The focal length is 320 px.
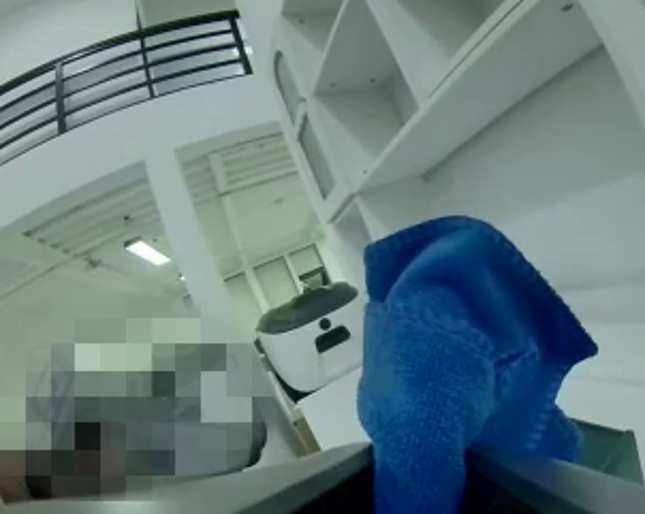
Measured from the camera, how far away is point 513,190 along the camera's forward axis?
0.65 metres

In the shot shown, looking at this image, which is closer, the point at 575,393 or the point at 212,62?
the point at 575,393

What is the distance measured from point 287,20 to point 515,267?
3.705 feet

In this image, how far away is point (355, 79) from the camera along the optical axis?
0.89 metres

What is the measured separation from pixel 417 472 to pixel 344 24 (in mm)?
809

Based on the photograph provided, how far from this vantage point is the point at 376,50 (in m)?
0.77

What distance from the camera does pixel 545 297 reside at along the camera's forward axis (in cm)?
9.3

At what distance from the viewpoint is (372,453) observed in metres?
0.09

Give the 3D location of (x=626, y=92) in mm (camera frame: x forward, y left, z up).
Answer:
(339, -458, 285)

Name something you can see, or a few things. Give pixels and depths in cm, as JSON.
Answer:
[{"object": "blue cloth", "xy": [447, 355], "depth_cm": 8.7}]

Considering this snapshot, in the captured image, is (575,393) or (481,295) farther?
(575,393)

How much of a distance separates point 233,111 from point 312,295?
1.64 m

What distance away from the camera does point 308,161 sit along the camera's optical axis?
1106 mm

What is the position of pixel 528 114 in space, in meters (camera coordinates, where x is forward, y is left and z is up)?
(0.541, -0.398, 0.306)

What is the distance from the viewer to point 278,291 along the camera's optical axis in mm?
4825

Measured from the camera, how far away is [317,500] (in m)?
0.06

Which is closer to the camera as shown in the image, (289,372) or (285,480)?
(285,480)

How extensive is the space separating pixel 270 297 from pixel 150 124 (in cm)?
305.1
